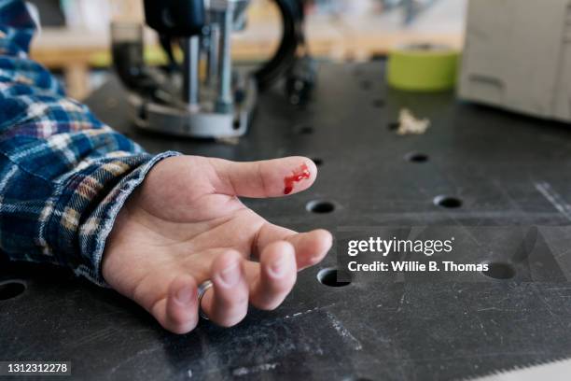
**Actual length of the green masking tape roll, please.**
Roughly 0.4ft

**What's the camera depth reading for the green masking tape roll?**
Roughly 4.3ft

